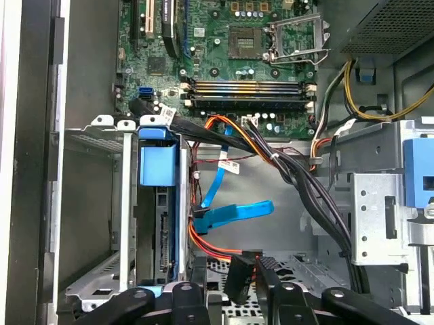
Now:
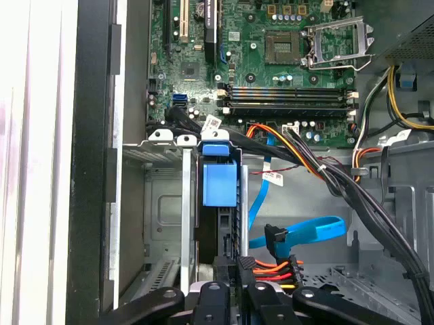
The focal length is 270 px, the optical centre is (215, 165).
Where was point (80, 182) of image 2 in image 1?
[22, 162]
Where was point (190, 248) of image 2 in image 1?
[129, 226]
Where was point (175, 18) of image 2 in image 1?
[142, 15]
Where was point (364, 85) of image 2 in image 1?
[325, 79]
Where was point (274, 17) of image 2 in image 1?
[237, 13]
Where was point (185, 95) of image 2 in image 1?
[151, 89]
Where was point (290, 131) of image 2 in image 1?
[248, 122]
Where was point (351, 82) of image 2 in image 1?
[311, 76]
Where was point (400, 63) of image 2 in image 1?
[356, 58]
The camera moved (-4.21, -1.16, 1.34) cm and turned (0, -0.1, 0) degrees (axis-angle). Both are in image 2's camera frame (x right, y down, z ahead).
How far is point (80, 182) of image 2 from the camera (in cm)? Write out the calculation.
Match in image 1: (22, 162)
Lens distortion: small
Without the rotation = (22, 162) rotated by (0, 0.1, 0) degrees = (23, 162)
Shift in x = 23 - 80 = -57 px
Pixels from centre = 23 - 215 = -192 px
Depth = (focal length * move right - pixels from centre * move ahead) / shift = (270 * (-4.21) - (-192) * 1.34) / (-57) = (-1136.7 - (-257.28)) / (-57) = -879.42 / (-57) = 15.4 cm
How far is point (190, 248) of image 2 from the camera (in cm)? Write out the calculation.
Match in image 1: (129, 226)
Lens distortion: small
Without the rotation = (129, 226) rotated by (0, 0.1, 0) degrees = (130, 226)
Shift in x = 130 - 190 = -60 px
Pixels from centre = 130 - 215 = -85 px
Depth = (focal length * move right - pixels from centre * move ahead) / shift = (270 * (-4.21) - (-85) * 1.34) / (-60) = (-1136.7 - (-113.9)) / (-60) = -1022.8 / (-60) = 17.0 cm
